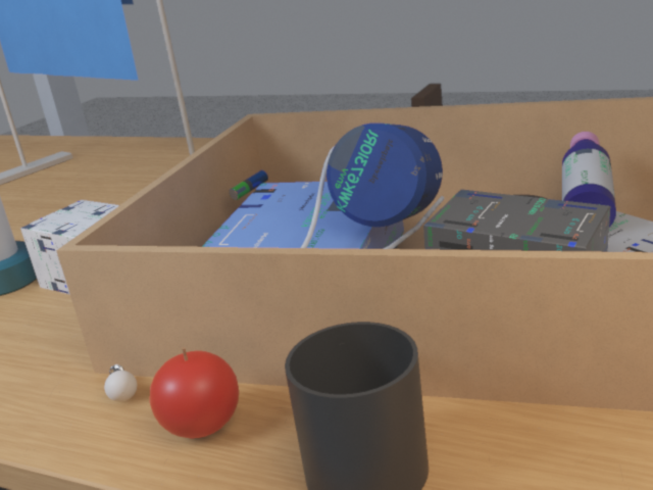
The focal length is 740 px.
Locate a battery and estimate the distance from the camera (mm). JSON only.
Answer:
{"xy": [248, 185], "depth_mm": 824}

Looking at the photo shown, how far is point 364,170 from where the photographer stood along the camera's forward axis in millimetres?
631

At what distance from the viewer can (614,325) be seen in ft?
1.606

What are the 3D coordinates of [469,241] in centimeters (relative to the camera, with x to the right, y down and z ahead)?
(11.2, -0.3, 57.1)

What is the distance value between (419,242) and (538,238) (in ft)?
0.886

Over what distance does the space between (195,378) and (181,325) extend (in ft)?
0.281

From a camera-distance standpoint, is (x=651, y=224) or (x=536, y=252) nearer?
(x=536, y=252)

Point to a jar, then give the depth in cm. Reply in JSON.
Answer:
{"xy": [384, 174], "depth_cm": 62.5}

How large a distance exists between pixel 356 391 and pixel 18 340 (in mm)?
387

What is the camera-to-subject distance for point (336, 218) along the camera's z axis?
719 mm

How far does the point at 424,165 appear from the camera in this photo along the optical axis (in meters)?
0.618

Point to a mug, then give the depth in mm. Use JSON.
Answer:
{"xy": [362, 423], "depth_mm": 429}

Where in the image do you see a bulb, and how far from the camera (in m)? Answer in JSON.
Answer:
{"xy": [119, 384], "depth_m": 0.599}

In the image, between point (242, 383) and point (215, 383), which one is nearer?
point (215, 383)

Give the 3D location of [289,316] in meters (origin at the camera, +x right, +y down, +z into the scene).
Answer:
(-0.029, 0.055, 0.569)

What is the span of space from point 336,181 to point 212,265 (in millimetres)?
139

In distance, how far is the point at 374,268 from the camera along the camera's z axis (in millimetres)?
527

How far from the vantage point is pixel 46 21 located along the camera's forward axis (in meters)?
1.036

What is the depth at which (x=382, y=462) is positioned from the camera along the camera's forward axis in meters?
0.444

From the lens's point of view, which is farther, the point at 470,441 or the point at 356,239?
the point at 356,239

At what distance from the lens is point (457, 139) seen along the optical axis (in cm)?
87.0
